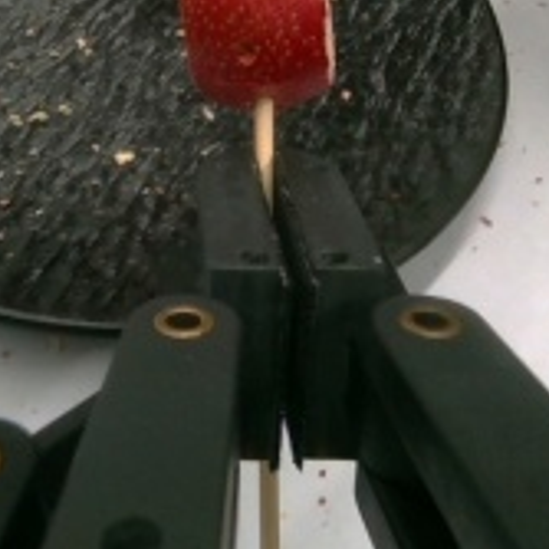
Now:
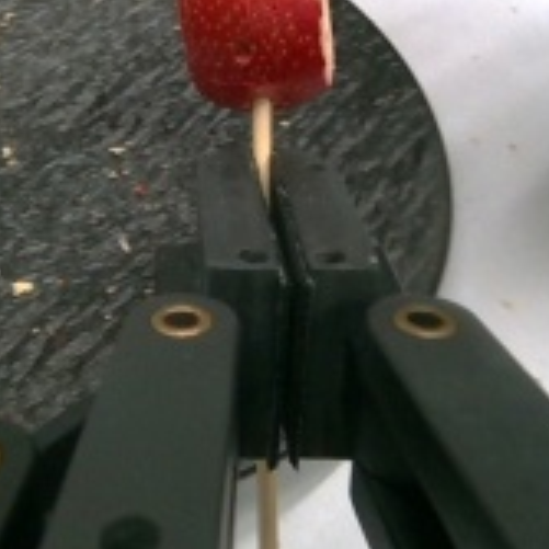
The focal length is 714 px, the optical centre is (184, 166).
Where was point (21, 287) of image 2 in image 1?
[123, 157]
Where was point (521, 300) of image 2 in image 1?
out of view
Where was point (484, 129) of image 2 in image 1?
out of view
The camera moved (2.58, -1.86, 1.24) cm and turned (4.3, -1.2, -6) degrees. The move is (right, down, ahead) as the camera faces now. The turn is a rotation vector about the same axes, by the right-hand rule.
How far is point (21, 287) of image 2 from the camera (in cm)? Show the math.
Match in image 1: (123, 157)
Lens distortion: small
With the camera's turn undone = (123, 157) rotated by (-4.3, 1.2, 6) degrees = (136, 205)
Disparity in x = 136 − 21 = 115 px
Pixels from centre = 136 − 184 = -48 px
Depth = (focal length × move right − pixels from centre × move ahead) / disparity = (714 × 2.58 − (-48) × 1.24) / 115 = (1842.12 − (-59.52)) / 115 = 1901.64 / 115 = 16.5 cm
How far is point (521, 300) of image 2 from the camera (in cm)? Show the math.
Match in image 1: out of view, so can't triangulate
Estimated depth ≈ 19.7 cm
